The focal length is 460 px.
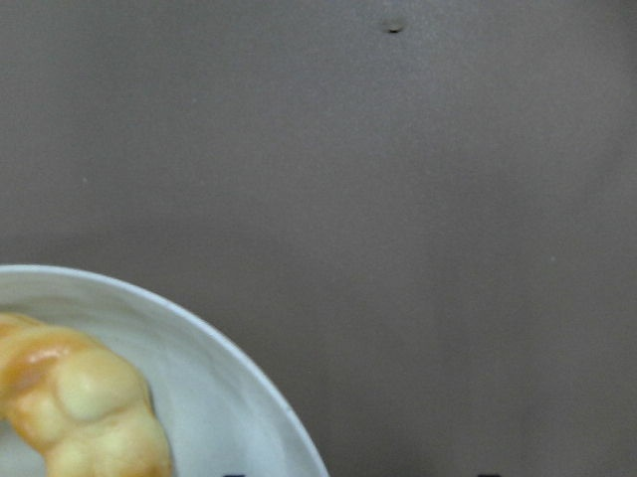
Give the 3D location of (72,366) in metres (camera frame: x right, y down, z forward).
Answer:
(-0.076, 0.040, 0.140)

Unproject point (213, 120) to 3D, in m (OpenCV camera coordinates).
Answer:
(-0.038, -0.041, 0.163)

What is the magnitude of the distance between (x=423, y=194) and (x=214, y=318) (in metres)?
0.085

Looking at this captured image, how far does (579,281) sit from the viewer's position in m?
0.154

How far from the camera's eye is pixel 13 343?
0.462ft

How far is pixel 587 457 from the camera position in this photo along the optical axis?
15.3cm

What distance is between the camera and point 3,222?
16.8 centimetres

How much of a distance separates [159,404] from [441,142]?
13.2 centimetres

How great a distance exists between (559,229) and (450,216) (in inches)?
1.43

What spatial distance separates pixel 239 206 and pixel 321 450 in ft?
0.296

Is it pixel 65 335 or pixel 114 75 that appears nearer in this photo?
pixel 65 335

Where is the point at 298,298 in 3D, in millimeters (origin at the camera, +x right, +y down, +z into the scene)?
(-8, 22, 160)

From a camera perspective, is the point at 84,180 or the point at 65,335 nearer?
the point at 65,335

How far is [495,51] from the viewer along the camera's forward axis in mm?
156

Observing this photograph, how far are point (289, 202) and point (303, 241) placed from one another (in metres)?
0.015

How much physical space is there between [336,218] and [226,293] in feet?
0.155

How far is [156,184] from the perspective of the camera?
0.164 metres

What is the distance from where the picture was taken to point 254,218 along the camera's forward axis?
162 mm

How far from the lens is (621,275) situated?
0.501 ft

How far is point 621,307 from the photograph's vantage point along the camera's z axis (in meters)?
0.153
